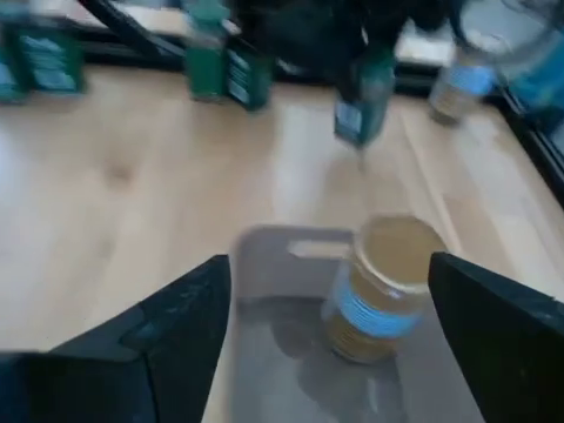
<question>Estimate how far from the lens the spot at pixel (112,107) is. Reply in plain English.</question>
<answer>In this image, the depth of the spot at pixel (112,107) is roughly 454mm.</answer>
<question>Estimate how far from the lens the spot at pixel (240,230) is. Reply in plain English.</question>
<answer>In this image, the depth of the spot at pixel (240,230) is roughly 356mm.</answer>
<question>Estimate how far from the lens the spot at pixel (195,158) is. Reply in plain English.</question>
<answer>In this image, the depth of the spot at pixel (195,158) is roughly 413mm.</answer>
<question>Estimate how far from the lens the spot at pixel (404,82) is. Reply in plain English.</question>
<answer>In this image, the depth of the spot at pixel (404,82) is roughly 536mm.</answer>
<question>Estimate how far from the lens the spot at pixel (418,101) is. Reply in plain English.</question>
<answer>In this image, the depth of the spot at pixel (418,101) is roughly 539mm.</answer>
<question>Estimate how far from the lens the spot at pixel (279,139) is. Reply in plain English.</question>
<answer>In this image, the depth of the spot at pixel (279,139) is roughly 450mm.</answer>
